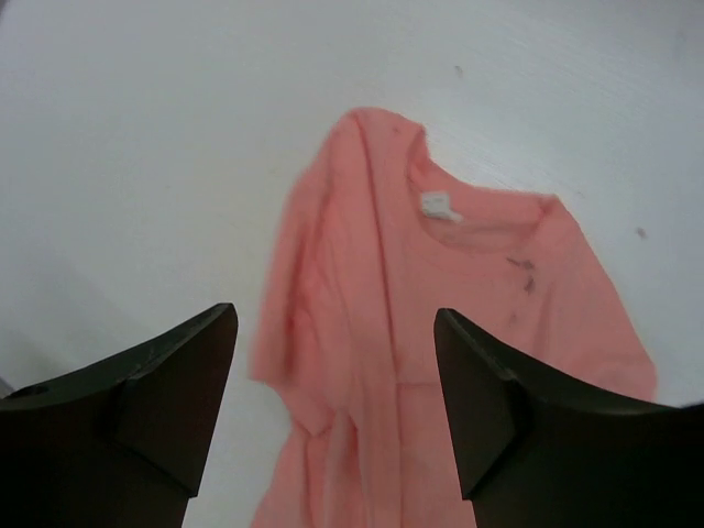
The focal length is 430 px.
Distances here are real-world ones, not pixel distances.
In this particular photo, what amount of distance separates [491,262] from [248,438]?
28.6 cm

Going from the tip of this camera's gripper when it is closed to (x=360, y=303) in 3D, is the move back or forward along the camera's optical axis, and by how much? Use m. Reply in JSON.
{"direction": "forward", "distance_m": 0.249}

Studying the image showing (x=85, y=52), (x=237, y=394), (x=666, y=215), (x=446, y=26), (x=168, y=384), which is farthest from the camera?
(x=85, y=52)

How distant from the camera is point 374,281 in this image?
39.6 centimetres

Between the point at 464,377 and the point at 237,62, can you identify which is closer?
the point at 464,377

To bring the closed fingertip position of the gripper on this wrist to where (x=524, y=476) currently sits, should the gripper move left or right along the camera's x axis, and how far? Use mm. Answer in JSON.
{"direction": "right", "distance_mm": 37}

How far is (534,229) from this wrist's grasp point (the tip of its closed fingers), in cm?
25.8

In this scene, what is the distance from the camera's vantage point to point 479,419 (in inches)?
3.98

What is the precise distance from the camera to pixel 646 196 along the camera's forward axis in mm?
345

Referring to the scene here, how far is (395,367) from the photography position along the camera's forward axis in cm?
39.2

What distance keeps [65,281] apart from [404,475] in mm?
415

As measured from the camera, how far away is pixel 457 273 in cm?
37.8

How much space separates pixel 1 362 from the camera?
1.616 feet

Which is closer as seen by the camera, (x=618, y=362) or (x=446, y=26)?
(x=618, y=362)

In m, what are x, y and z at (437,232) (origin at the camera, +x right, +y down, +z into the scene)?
(0.074, -0.033, 0.378)

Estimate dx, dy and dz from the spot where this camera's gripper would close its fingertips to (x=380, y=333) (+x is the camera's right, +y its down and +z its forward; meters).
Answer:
(0.032, 0.041, 0.245)

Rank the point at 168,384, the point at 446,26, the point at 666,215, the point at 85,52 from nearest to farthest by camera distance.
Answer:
the point at 168,384 < the point at 666,215 < the point at 446,26 < the point at 85,52

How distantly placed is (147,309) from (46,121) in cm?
25.1

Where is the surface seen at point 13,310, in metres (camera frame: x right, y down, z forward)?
(-0.390, 0.046, 0.490)

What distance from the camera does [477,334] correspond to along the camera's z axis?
0.378 ft

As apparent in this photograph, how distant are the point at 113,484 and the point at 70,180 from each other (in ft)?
1.65

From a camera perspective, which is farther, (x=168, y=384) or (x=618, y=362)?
(x=618, y=362)

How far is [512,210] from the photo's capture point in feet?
1.17

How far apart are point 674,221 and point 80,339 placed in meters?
0.58

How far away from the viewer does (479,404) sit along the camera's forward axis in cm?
10.2

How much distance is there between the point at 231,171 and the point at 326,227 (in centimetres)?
11.6

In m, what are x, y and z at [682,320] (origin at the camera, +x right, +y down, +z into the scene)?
(0.263, 0.040, 0.338)
